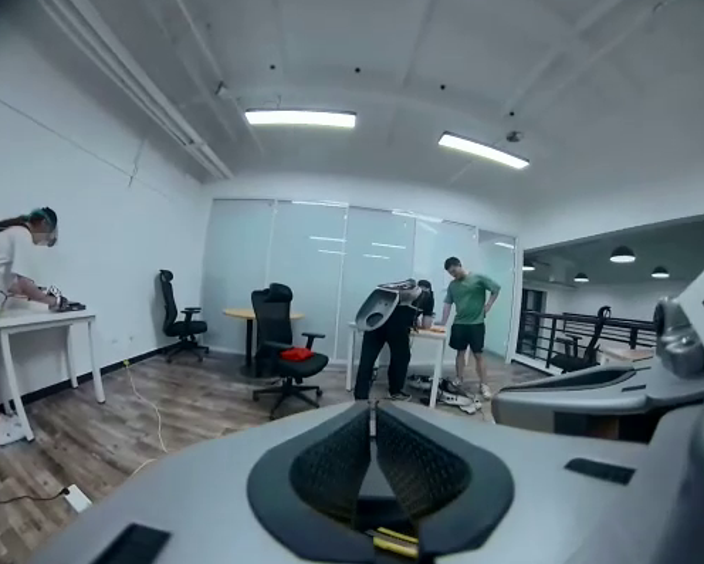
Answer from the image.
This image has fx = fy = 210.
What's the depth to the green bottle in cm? Not in frame.
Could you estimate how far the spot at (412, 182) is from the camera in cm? 327
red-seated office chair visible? Yes.
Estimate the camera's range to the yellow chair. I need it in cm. No yellow chair visible.
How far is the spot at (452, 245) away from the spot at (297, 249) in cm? 241
